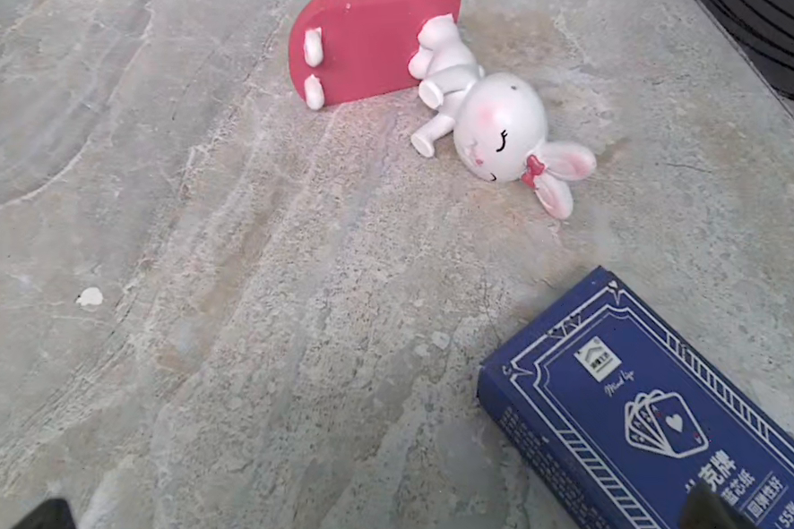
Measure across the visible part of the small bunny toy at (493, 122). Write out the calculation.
Physical span ≈ 3.9 cm
Edge pixels: (461, 160), (528, 84)
Span in the image = sqrt((528 - 461)^2 + (160 - 84)^2) = 101 px
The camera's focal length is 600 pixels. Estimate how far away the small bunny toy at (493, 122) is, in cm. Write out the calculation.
Distance = focal length * physical span / span in the image = 600 * 3.9 / 101 = 23.2 cm
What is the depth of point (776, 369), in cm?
21.6
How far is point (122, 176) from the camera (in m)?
0.249
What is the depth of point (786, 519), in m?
0.164
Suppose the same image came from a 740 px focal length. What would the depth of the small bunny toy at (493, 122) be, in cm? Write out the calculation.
Distance = focal length * physical span / span in the image = 740 * 3.9 / 101 = 28.6 cm
